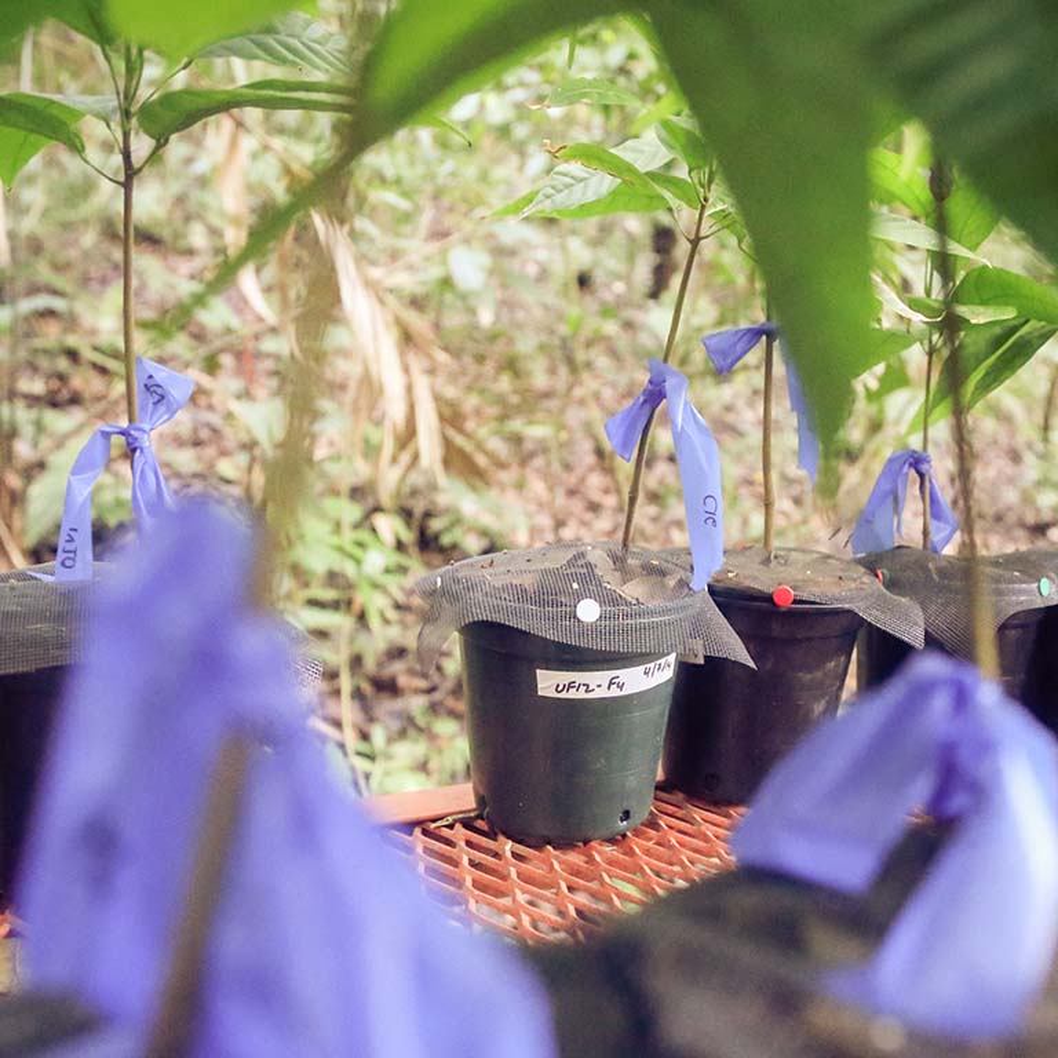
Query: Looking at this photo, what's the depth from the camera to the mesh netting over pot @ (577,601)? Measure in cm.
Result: 114.1 centimeters
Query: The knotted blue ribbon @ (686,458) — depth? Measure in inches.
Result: 43.2 inches
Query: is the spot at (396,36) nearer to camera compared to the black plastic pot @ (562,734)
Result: yes
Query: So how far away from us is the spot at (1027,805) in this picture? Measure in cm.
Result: 64.5 centimeters
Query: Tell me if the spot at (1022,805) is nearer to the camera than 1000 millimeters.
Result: yes
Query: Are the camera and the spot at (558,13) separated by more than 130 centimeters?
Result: no
